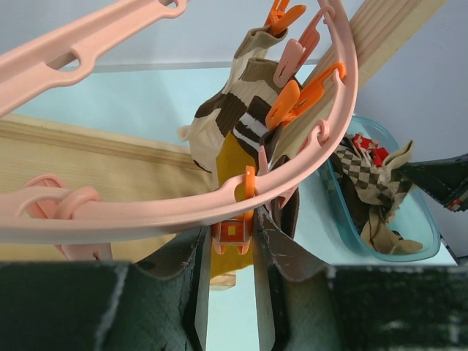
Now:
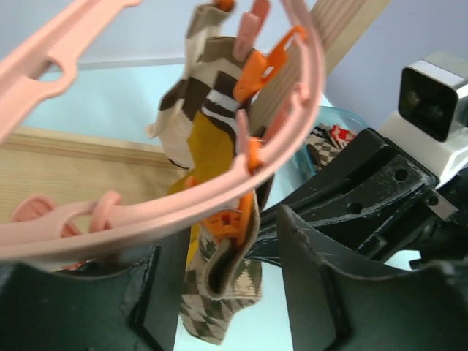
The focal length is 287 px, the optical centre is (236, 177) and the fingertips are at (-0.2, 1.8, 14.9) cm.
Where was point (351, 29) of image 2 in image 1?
[391, 41]
